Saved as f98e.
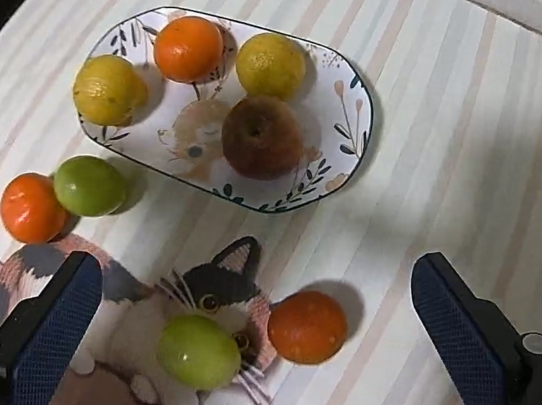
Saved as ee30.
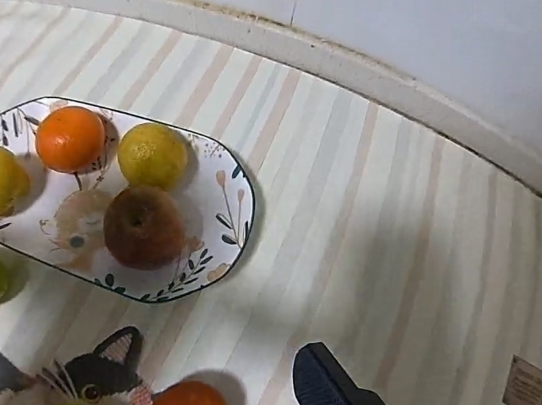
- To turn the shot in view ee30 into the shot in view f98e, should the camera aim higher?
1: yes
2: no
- 2
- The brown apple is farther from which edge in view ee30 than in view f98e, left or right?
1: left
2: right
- 2
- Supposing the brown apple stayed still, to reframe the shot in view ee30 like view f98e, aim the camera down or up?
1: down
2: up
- 1
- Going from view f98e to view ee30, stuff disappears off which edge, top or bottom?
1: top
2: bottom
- 2
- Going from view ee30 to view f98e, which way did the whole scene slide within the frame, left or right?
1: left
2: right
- 2
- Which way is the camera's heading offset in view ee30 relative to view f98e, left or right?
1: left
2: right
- 2
